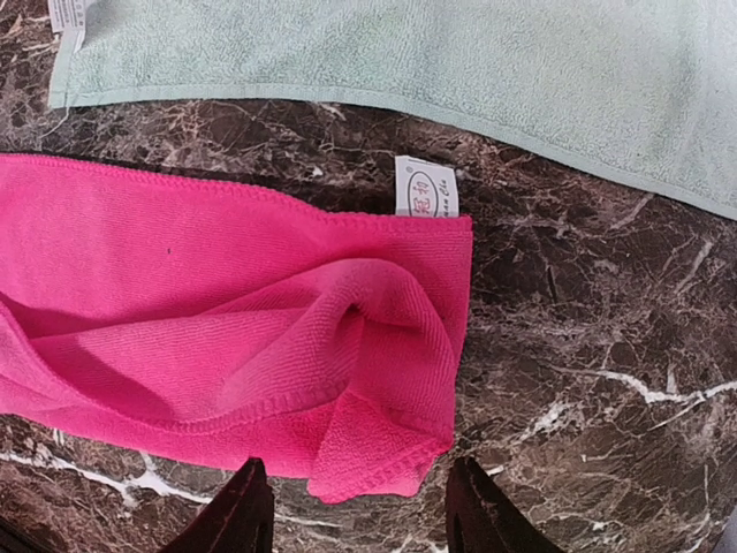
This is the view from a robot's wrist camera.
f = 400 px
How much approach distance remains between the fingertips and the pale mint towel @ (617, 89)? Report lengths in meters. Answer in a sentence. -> The forward offset of the pale mint towel @ (617, 89) from the gripper's fingertips along the gripper's axis is 0.115 m.
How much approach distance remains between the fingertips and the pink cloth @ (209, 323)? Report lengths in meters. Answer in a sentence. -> The forward offset of the pink cloth @ (209, 323) from the gripper's fingertips along the gripper's axis is 0.057 m.
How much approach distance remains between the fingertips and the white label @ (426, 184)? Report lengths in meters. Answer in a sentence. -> The forward offset of the white label @ (426, 184) from the gripper's fingertips along the gripper's axis is 0.092 m.
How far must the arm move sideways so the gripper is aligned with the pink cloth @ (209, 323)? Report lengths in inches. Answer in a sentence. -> The TCP must translate sideways to align with the pink cloth @ (209, 323), by 2.2 in left.
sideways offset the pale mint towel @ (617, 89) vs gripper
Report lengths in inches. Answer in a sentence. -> The off-center distance of the pale mint towel @ (617, 89) from the gripper centerline is 5.0 in right.
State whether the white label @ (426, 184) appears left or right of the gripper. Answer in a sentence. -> With respect to the fingers, the white label @ (426, 184) is located on the right.
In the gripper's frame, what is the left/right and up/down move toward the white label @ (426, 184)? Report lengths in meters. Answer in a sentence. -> To center the white label @ (426, 184) on the tool axis, the gripper moves 0.027 m right and 0.054 m up.
